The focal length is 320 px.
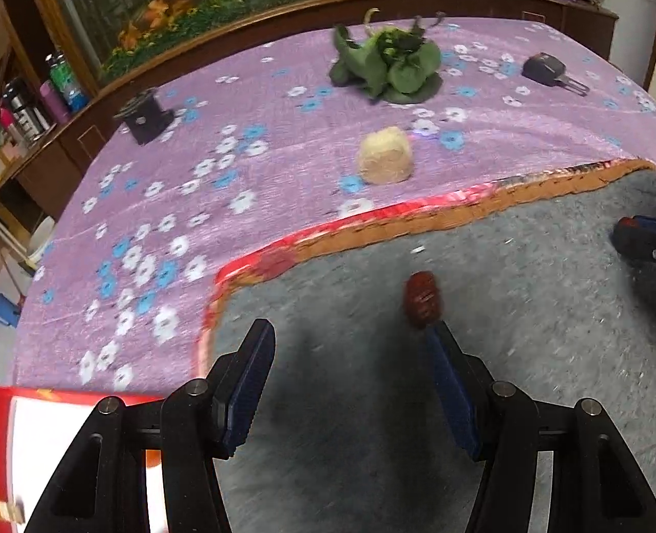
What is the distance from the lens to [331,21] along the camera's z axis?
2.986ft

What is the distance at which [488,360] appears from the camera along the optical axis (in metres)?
0.135

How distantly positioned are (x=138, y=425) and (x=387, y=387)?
0.109 m

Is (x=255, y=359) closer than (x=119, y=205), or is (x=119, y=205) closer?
(x=255, y=359)

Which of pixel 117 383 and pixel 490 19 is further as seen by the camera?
pixel 490 19

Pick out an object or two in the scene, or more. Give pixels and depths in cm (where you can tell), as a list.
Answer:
- mat [532,328]: 13.6 cm
- red-rimmed white tray [34,425]
- purple flowered tablecloth [260,138]: 29.0 cm
- small black holder [146,115]: 34.4 cm
- beige block [386,156]: 19.6 cm
- black car key [547,70]: 24.7 cm

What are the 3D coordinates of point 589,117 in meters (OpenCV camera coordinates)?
(0.272, -0.154, 0.218)

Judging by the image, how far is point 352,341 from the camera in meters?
0.155

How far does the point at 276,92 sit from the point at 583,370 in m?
0.410

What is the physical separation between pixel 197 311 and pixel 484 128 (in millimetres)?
268

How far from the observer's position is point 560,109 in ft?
0.763

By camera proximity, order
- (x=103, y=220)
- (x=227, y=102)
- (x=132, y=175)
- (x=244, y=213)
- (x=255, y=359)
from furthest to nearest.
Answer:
(x=227, y=102) > (x=132, y=175) > (x=103, y=220) > (x=244, y=213) > (x=255, y=359)

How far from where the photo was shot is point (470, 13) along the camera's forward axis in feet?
2.881

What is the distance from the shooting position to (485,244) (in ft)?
0.544

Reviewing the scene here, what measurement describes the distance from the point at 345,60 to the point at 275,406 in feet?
0.969

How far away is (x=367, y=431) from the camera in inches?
5.13

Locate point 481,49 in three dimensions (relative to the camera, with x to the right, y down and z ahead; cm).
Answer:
(21.1, -30.5, 32.8)

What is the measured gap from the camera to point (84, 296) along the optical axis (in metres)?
0.231
